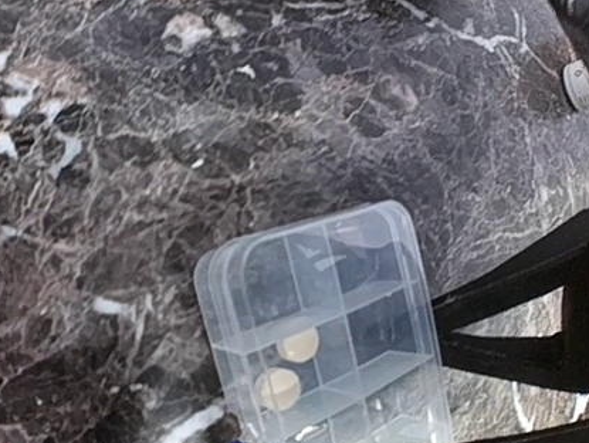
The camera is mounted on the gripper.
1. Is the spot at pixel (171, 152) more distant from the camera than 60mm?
yes
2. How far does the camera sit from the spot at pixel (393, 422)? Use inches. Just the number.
6.0
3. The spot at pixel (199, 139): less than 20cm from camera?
yes
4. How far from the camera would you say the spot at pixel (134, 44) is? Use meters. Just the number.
0.126
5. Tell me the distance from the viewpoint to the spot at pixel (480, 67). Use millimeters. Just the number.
223
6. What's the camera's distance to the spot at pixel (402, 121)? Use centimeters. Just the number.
18.3
